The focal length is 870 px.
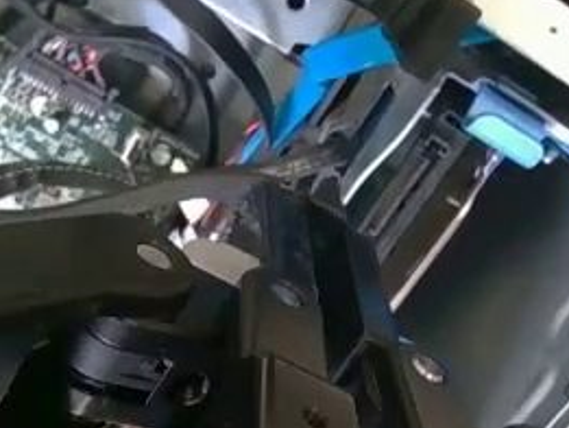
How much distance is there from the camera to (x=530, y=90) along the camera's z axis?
0.583 ft

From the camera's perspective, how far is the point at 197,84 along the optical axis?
0.319 m

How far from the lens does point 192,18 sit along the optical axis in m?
0.215

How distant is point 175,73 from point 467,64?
0.154m

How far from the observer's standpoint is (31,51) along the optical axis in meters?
0.300

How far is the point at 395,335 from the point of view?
0.436 feet

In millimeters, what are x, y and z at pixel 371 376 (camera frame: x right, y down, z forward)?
(13, 24, 124)

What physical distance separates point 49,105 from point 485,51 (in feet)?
0.619

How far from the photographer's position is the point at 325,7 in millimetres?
225

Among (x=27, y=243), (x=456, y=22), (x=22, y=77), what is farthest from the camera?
(x=22, y=77)

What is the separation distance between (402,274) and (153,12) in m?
0.162

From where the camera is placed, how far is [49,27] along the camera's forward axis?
29.2 cm

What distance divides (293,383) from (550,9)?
0.301 ft

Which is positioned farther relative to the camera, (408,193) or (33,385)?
(408,193)

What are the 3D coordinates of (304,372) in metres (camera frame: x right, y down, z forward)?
(0.002, 0.019, 0.104)

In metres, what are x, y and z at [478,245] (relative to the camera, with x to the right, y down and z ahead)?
(0.064, 0.011, 0.287)

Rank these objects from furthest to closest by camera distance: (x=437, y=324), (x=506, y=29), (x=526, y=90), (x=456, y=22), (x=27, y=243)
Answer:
(x=437, y=324), (x=526, y=90), (x=506, y=29), (x=456, y=22), (x=27, y=243)

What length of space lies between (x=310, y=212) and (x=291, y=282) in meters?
0.033

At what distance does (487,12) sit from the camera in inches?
6.15

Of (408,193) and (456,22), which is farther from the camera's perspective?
(408,193)

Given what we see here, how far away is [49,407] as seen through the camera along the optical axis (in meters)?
0.107

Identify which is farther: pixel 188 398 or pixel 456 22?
pixel 456 22
